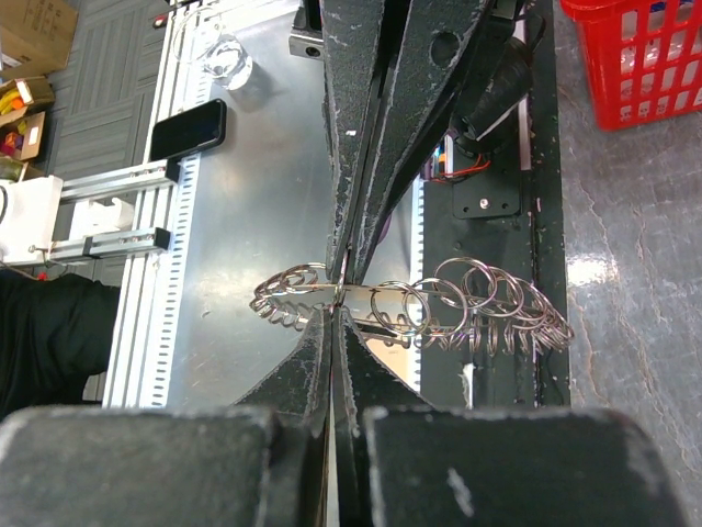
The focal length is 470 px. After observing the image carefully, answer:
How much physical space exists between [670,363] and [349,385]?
43.4 centimetres

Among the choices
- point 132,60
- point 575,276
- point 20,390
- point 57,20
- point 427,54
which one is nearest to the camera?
point 427,54

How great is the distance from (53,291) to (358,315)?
34.53 inches

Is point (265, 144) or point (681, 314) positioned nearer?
point (681, 314)

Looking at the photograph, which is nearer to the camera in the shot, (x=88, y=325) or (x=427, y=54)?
(x=427, y=54)

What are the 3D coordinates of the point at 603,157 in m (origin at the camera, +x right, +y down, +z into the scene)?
(0.252, -0.106, 0.477)

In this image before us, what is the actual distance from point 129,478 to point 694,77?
488 mm

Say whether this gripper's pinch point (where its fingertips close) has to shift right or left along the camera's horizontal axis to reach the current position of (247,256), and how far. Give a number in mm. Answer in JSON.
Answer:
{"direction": "left", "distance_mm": 134}

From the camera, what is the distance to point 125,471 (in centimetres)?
3.1

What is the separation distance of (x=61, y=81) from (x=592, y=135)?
281.0 centimetres

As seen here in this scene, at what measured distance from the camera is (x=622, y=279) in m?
0.445

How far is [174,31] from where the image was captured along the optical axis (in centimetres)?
81.9

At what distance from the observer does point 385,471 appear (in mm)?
33

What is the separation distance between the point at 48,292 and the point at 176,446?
0.988 metres

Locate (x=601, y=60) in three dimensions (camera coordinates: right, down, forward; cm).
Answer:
(18.5, -15.0, 35.2)

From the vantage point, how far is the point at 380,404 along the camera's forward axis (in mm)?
78

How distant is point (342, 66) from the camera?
0.434 ft

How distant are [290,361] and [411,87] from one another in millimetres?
82

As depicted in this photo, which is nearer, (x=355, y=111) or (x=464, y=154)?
(x=355, y=111)

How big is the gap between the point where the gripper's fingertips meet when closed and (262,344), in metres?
0.462

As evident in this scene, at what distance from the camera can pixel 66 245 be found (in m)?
0.765

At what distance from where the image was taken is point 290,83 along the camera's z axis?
67.7cm

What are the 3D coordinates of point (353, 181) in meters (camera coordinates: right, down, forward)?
(0.001, -0.025, 0.145)

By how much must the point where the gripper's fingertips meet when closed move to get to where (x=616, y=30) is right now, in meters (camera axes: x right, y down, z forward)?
(0.182, -0.173, 0.166)

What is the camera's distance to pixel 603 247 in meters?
0.458

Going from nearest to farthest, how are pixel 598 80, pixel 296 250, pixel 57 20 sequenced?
pixel 598 80 < pixel 296 250 < pixel 57 20

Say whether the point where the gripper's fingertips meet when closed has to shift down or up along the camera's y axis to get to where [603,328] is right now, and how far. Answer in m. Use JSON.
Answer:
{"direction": "down", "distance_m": 0.042}
